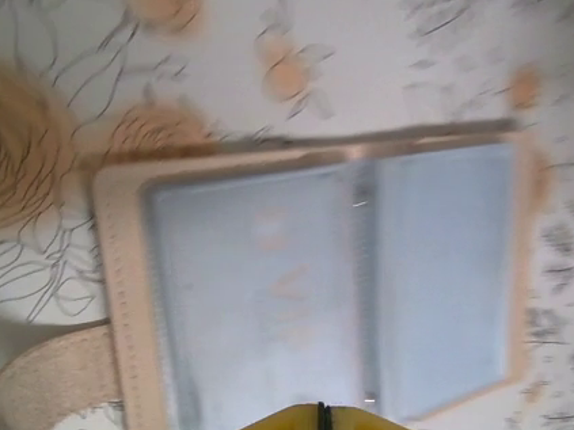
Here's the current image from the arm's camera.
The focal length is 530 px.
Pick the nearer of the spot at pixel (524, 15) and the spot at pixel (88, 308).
spot at pixel (88, 308)
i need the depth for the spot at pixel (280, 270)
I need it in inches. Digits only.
6.0
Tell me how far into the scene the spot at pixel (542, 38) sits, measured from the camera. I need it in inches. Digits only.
8.0
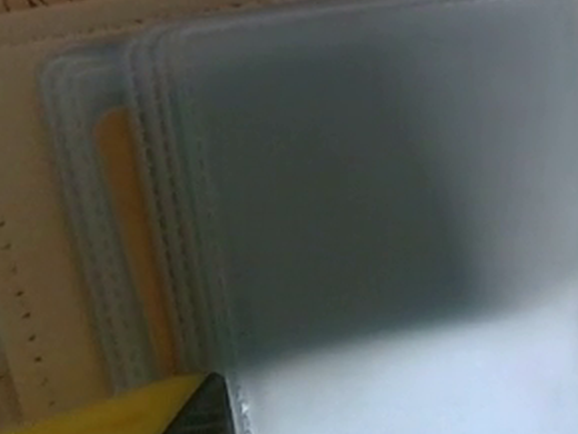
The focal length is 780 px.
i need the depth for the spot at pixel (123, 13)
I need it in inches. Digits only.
3.7
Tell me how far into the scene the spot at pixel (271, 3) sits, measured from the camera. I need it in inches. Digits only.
3.8
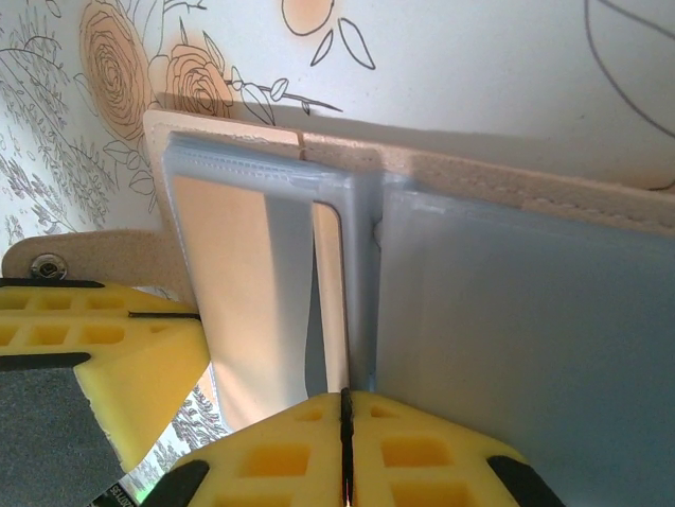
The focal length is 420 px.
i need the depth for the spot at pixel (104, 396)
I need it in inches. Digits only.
3.9
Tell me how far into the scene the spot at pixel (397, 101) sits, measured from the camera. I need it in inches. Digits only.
2.7
